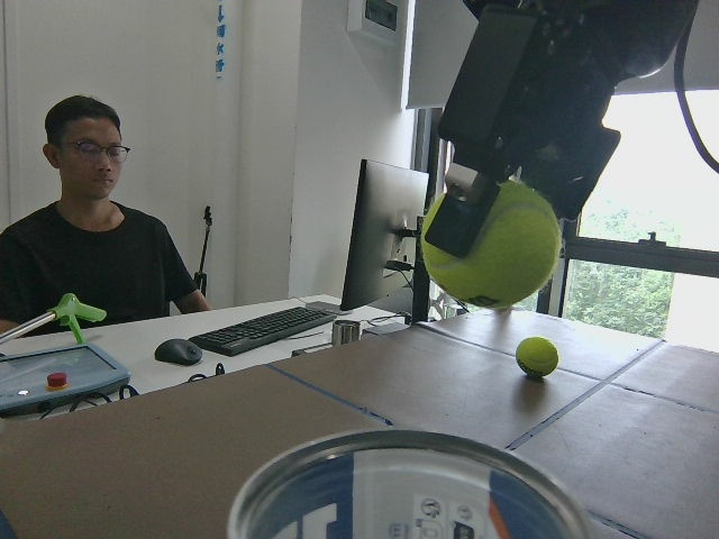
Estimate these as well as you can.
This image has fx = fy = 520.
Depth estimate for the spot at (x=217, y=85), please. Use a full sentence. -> The z-distance from the camera to the spot at (x=217, y=85) is 253.0 centimeters.
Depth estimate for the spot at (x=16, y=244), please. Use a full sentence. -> The z-distance from the camera to the spot at (x=16, y=244) is 131.8 centimeters.
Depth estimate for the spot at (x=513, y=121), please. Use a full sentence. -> The z-distance from the camera to the spot at (x=513, y=121) is 27.0 centimeters.
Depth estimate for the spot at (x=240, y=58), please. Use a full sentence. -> The z-distance from the camera to the spot at (x=240, y=58) is 252.7 centimeters.
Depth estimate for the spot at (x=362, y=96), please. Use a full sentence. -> The z-distance from the camera to the spot at (x=362, y=96) is 270.1 centimeters.
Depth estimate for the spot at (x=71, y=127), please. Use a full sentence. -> The z-distance from the camera to the spot at (x=71, y=127) is 135.3 centimeters.
